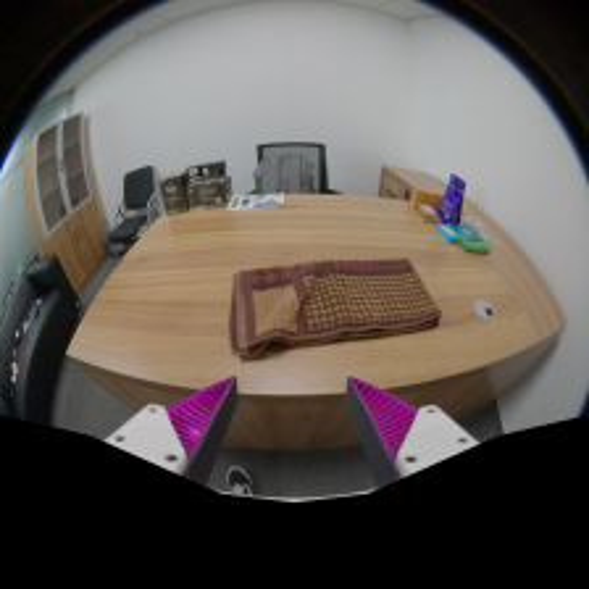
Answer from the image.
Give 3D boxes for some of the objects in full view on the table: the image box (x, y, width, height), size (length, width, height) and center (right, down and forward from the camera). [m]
brown patterned cloth: [229, 260, 213, 98], [0.366, 0.175, 0.032], [0.074, 0.006, 0.392] m

